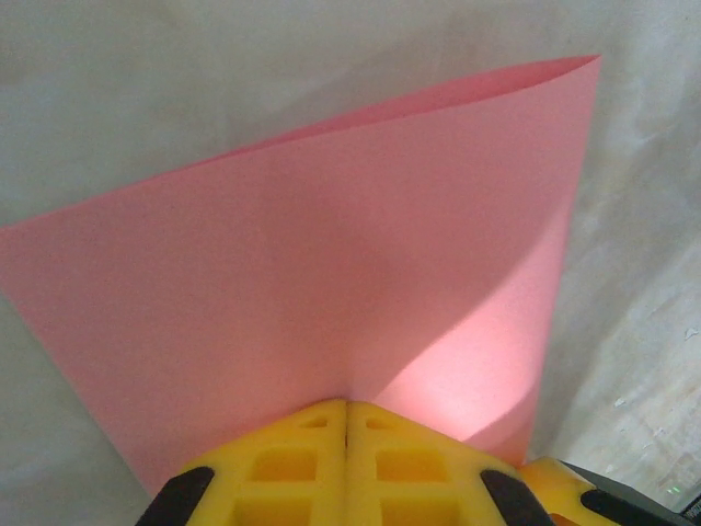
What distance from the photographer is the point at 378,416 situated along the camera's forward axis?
8.2cm

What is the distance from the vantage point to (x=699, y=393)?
9.81 inches

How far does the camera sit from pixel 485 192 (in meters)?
0.09

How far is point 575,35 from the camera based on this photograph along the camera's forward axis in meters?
0.09

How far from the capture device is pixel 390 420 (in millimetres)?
80

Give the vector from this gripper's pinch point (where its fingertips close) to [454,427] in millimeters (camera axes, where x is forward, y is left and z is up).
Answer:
(26, -30, -11)

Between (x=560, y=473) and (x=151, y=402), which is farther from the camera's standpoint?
(x=560, y=473)

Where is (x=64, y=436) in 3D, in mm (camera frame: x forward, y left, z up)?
(64, 42, -25)

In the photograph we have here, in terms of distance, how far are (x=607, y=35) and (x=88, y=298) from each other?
0.362 feet

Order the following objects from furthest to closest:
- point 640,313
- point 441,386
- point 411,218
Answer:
point 640,313 > point 441,386 > point 411,218

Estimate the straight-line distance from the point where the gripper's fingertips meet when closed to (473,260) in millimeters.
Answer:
45

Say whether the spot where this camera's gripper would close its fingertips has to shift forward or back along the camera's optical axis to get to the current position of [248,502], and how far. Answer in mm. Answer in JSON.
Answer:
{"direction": "back", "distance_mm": 35}

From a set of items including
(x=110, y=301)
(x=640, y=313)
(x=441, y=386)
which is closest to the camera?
(x=110, y=301)

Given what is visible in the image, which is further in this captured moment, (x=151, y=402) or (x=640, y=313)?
(x=640, y=313)

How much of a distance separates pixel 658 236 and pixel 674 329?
69 mm

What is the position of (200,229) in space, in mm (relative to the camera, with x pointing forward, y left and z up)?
(61, 20, 5)

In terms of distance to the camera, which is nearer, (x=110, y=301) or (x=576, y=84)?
(x=110, y=301)

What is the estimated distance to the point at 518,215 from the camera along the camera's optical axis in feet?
0.31

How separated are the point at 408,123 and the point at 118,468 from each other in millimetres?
75

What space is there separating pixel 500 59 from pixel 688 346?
201 mm

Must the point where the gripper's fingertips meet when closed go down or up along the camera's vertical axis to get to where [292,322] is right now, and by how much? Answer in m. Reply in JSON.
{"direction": "up", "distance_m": 0.024}

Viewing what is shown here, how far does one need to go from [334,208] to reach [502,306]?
0.191ft

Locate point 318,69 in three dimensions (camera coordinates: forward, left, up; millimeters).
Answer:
(62, 4, 28)

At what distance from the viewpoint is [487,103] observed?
0.255 ft

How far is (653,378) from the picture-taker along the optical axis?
196 mm

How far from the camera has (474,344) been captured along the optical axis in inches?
4.23

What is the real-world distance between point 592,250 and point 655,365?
0.11 meters
